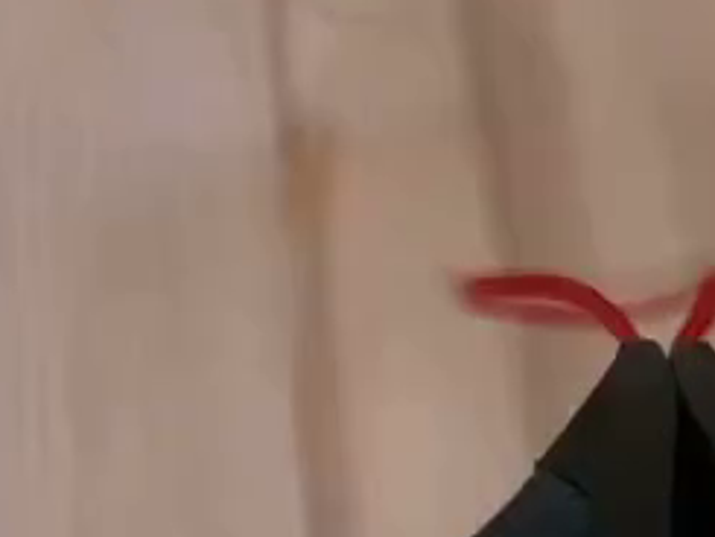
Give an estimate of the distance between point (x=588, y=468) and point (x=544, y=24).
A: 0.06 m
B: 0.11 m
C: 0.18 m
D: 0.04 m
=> C
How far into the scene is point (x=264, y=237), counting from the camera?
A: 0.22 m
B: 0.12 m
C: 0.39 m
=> A
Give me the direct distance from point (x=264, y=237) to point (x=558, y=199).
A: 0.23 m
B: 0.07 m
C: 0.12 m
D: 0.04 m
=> B
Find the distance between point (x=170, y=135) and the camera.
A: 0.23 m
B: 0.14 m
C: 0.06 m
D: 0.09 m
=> A
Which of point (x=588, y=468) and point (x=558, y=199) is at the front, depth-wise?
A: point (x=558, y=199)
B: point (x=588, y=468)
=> B
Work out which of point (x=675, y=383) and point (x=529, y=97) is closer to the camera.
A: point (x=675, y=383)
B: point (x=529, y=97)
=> A
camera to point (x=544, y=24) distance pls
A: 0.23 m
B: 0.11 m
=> A
